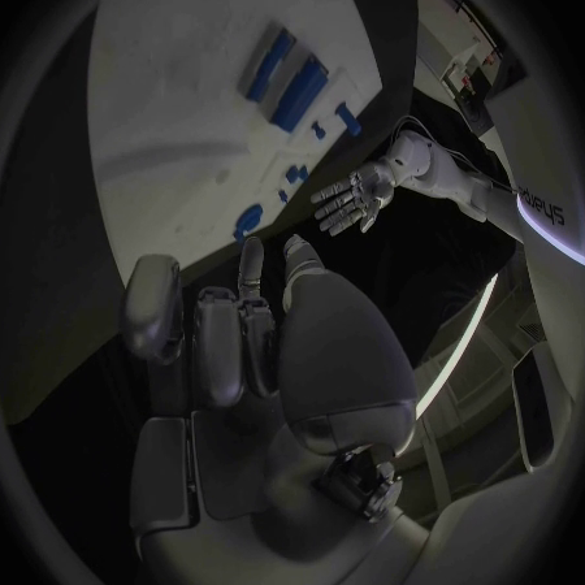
Question: what depth is the point at (345, 186) at
Use a full sentence.
Answer: In this image, the depth of the point at (345, 186) is roughly 32.1 centimetres.

Question: How much distance separates the camera from the point at (287, 164)? Use a full sentence.
Answer: In camera coordinates, the point at (287, 164) has a depth of 23.6 centimetres.

Question: How far into the scene is the point at (156, 147), counting from the camera? Use a full sentence.
Answer: In camera coordinates, the point at (156, 147) has a depth of 8.3 centimetres.

Question: How far is the point at (345, 186) to the point at (174, 195)? Use a full sentence.
Answer: In the real scene, the point at (345, 186) and the point at (174, 195) are separated by 30.8 centimetres, point to point.

Question: Which one is more distant from the lens: the point at (334, 134) or the point at (174, 195)? Use a full sentence.
Answer: Of the point at (334, 134) and the point at (174, 195), the one with the larger depth is the point at (334, 134).

Question: distance camera the point at (130, 207)
Tell me briefly.
Answer: The depth of the point at (130, 207) is 8.8 centimetres.

